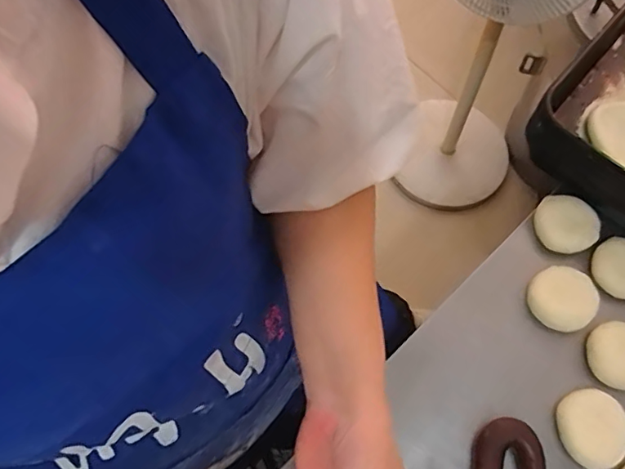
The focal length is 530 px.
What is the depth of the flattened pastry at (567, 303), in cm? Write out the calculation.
Edges: (525, 299), (600, 299)
True size: about 7.7 cm
Apparent size = 600 - 525 = 75 px
Distance from the camera = focal length * true size / apparent size = 530 * 7.7 / 75 = 54.4 cm
